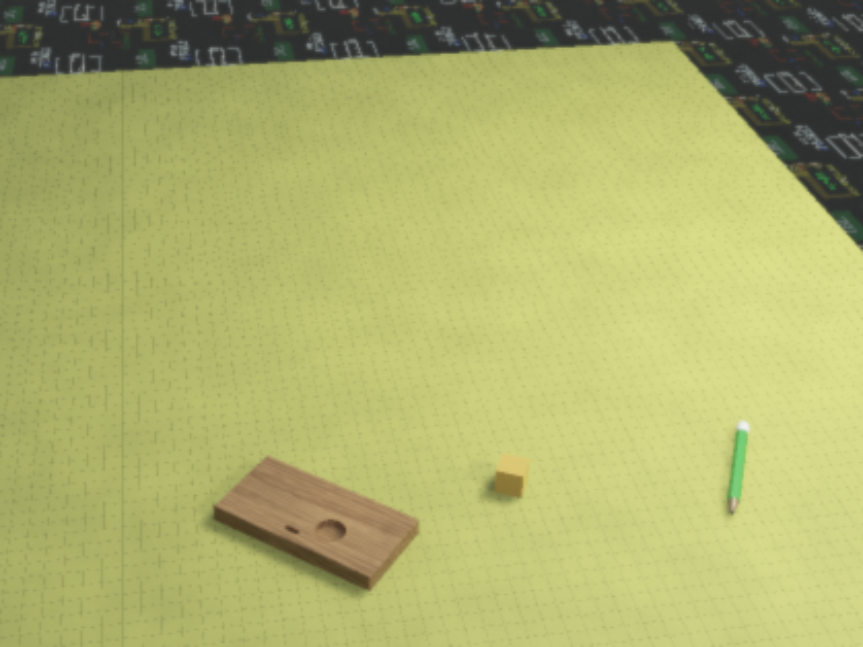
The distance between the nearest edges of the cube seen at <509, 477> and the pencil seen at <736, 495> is 13.5 centimetres.
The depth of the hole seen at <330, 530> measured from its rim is 0.6 centimetres.
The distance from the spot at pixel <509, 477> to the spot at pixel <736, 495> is 15.5 centimetres.
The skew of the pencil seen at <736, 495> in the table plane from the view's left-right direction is 74 deg.
